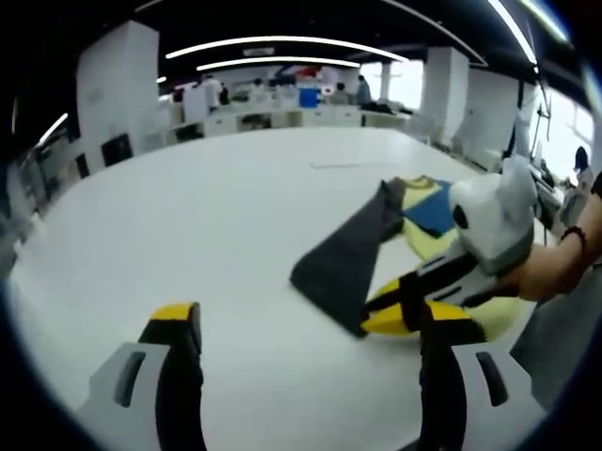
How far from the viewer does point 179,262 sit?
9.69 inches

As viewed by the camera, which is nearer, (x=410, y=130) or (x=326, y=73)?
(x=410, y=130)

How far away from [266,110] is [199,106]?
819mm

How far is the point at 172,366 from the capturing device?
0.150ft

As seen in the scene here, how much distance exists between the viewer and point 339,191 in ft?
1.390

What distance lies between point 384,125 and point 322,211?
111.45 inches

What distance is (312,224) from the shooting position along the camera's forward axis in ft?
1.075

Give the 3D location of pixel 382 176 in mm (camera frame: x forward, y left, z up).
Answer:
(505, -198, 123)

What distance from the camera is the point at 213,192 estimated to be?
16.62 inches

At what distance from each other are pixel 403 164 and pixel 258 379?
26.69 inches

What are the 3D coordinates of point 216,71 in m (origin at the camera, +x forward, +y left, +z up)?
(4.035, 2.613, 4.264)

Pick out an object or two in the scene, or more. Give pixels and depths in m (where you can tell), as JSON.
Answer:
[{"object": "yellow template", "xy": [494, 308]}, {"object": "dark grey garment", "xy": [346, 256], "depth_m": 0.258}, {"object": "white table", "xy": [216, 216], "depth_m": 0.342}]

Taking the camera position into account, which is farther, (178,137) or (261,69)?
(261,69)

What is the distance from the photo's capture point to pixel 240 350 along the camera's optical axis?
158mm

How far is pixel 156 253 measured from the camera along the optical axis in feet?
0.841

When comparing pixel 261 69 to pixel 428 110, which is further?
pixel 261 69

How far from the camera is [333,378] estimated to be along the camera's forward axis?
0.457 feet

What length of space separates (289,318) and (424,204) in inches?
14.05
